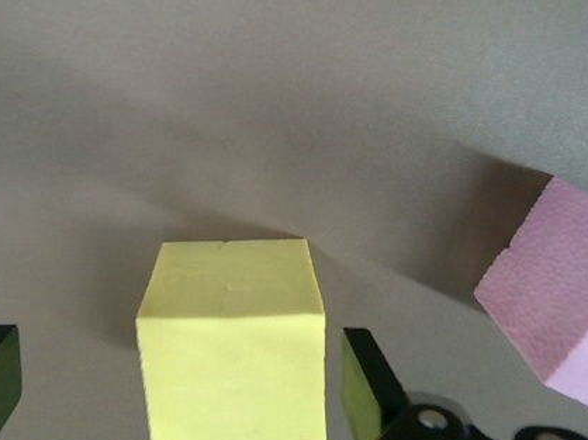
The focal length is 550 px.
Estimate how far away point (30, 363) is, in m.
0.259
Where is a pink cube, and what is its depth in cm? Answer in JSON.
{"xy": [570, 293], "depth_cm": 18.7}
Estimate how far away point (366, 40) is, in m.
0.211
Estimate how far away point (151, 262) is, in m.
0.241
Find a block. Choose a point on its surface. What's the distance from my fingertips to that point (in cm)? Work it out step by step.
Where the fingertips would meet: pixel (179, 358), depth: about 16.4 cm
Block: pixel (229, 315), depth: about 17.8 cm
Ahead = object depth - fingertip depth = 17.8 - 16.4 = 1.4 cm
Right of the fingertips: about 1.6 cm
Down from the fingertips: about -0.9 cm
Total distance = sqrt(ahead^2 + right^2 + down^2) = sqrt(1.4^2 + 1.6^2 + (-0.9)^2) = 2.3 cm
